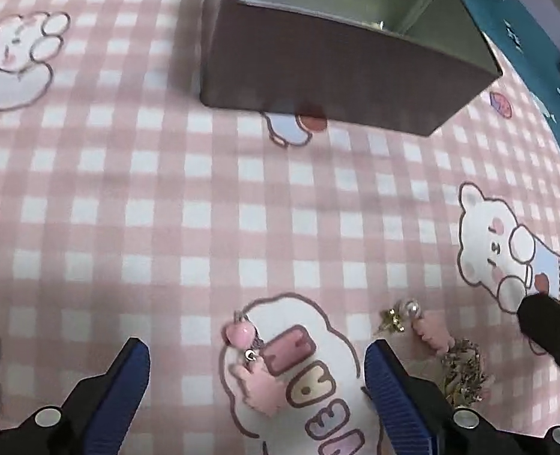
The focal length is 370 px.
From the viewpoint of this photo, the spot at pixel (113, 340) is 5 inches away.
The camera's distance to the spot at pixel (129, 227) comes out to 6 inches.
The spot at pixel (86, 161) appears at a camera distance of 6 inches.
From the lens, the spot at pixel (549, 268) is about 9 inches away.
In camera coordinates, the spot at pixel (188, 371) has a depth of 5 inches.
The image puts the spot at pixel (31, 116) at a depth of 6 inches.
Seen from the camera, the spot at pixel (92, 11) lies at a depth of 7 inches.
